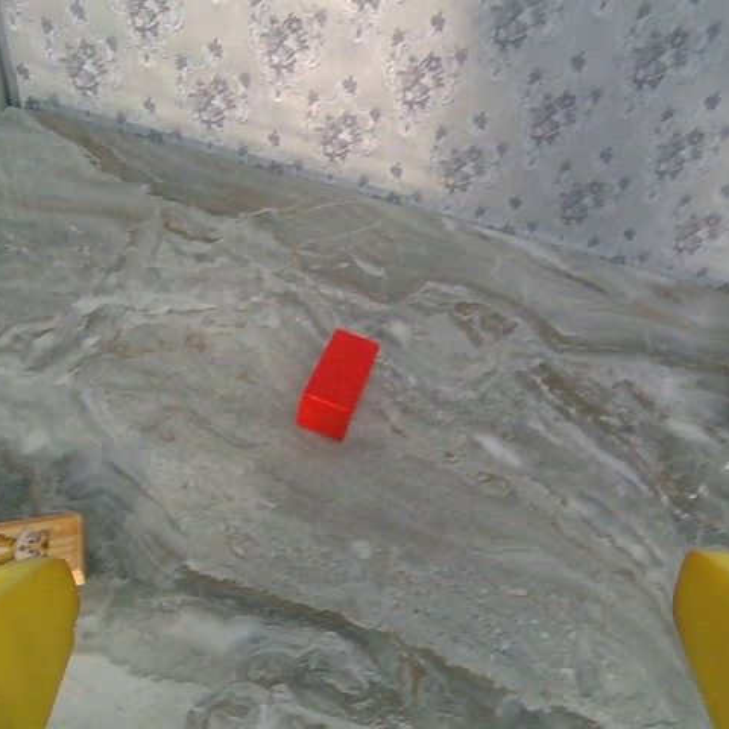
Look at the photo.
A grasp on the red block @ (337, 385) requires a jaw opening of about 3.0 cm.
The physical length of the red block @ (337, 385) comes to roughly 6.5 cm.
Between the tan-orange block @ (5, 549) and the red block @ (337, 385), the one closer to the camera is the tan-orange block.
